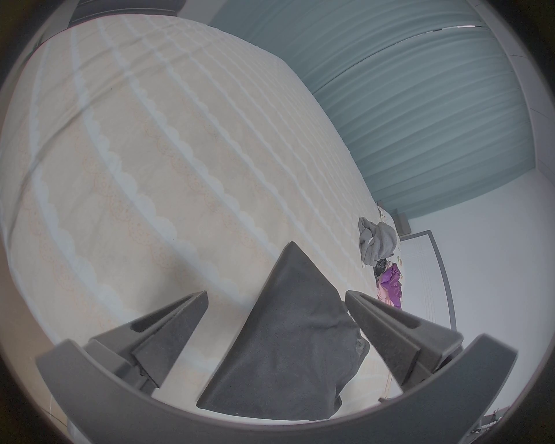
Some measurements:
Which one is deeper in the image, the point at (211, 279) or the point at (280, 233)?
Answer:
The point at (280, 233).
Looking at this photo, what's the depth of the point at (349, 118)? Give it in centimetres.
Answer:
113.0 centimeters.
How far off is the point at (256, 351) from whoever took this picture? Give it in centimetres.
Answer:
12.7 centimeters.
